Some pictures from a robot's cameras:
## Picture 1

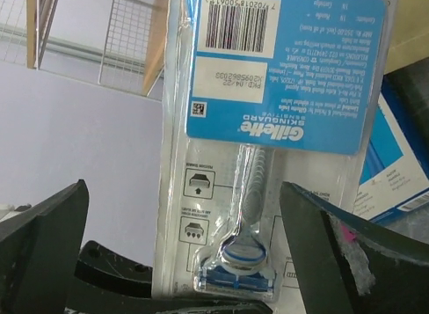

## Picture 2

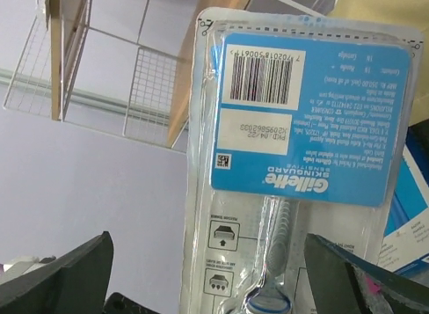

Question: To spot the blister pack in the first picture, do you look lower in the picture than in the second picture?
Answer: no

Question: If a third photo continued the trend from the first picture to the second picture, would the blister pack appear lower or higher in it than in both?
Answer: lower

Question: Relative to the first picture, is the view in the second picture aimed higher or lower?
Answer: higher

